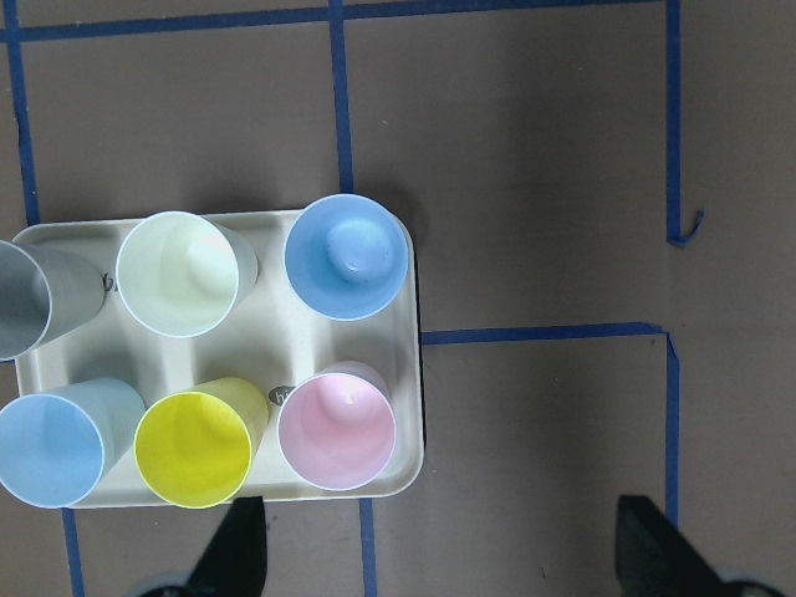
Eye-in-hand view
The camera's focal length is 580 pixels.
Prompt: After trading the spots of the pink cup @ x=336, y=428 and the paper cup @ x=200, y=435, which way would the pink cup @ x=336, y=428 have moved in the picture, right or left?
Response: left

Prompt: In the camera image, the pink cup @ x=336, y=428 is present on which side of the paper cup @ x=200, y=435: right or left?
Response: right

